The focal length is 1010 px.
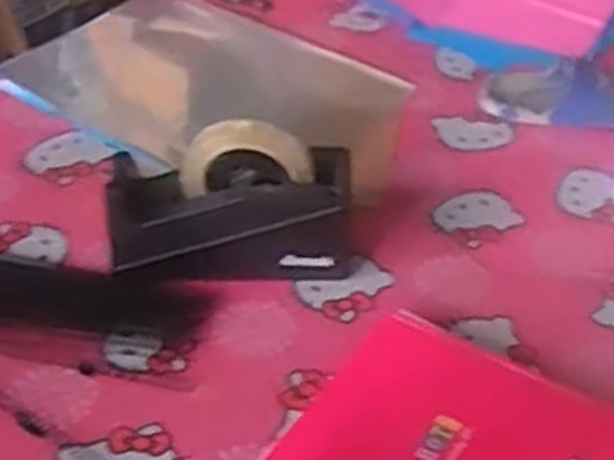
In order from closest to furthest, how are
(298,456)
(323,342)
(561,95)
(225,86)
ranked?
(298,456) → (323,342) → (561,95) → (225,86)

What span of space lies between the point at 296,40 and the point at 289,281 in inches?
17.05

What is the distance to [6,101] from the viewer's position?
1.143 metres

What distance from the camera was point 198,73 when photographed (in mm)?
1255

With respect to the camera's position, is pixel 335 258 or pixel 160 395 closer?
pixel 160 395

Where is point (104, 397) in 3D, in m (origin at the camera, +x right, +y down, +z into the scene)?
(-0.156, 0.132, 0.817)

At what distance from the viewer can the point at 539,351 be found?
0.844 meters

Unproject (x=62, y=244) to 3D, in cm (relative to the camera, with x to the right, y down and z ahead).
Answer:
(-21.6, 1.6, 96.3)

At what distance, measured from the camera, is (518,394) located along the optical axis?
77.5 cm

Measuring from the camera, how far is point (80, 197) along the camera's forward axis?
100.2 centimetres

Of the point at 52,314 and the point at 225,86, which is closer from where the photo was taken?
the point at 52,314

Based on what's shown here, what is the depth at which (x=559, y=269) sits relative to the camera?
91.7 cm

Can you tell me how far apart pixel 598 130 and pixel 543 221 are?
161mm

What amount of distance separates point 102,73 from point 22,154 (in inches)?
8.47

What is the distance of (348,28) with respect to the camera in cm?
126.4

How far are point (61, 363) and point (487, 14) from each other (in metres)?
0.716

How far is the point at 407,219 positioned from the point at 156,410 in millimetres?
309

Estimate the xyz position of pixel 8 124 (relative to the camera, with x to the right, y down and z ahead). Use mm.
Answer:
(-301, -105, 1116)

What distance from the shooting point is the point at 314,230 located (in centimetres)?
87.4

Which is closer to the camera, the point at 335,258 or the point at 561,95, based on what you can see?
the point at 335,258

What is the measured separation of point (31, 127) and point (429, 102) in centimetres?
41.9

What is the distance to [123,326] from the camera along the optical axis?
872mm

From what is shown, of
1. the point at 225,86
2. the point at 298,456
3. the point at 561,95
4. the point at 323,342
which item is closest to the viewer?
the point at 298,456
